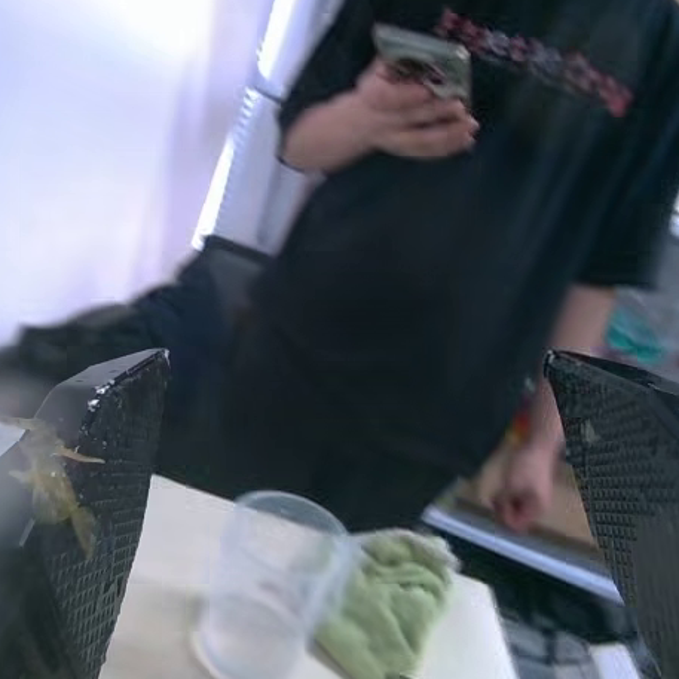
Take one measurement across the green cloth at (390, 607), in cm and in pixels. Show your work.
Actual span ≈ 8.0 cm
Edges: (347, 585), (432, 628)
Apparent span = √((432 − 347)² + (628 − 585)²) = 95 px
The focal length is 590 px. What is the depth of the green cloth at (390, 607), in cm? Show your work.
Depth = focal length × actual span ÷ apparent span = 590 × 8.0 ÷ 95 = 49.7 cm
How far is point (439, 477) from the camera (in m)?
0.783
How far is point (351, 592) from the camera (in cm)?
49.7
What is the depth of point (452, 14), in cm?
64.2
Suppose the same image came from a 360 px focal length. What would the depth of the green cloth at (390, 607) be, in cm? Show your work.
Depth = focal length × actual span ÷ apparent span = 360 × 8.0 ÷ 95 = 30.3 cm
